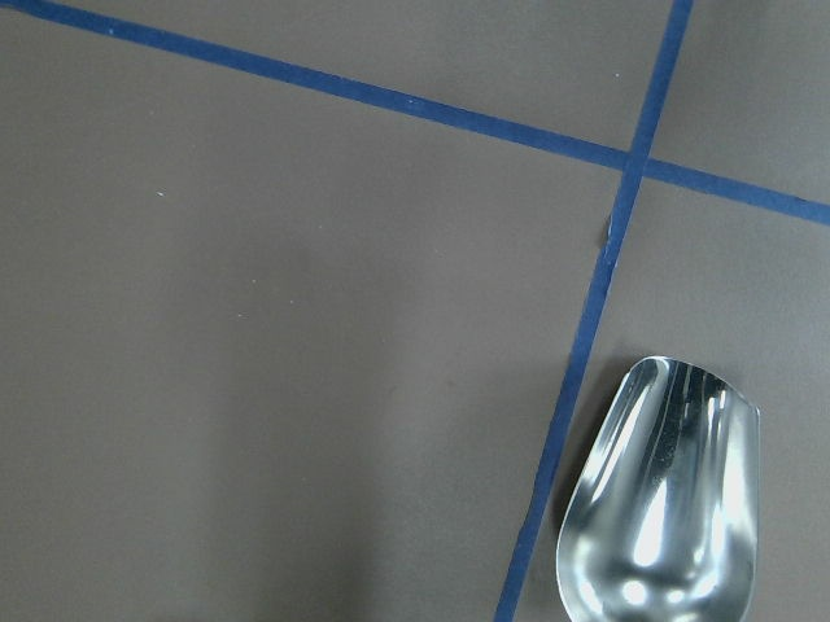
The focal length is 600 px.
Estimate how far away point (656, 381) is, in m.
0.312
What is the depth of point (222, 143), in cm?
32.0
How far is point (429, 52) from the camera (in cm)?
31.4
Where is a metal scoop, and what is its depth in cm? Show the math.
Position in the image: (664, 498)
Edge pixels: (575, 489), (758, 489)
Size in the image = 758 - 575 = 183 px
Physical size ~ 9.3 cm
Depth = focal length * physical size / size in the image = 600 * 9.3 / 183 = 30.5 cm
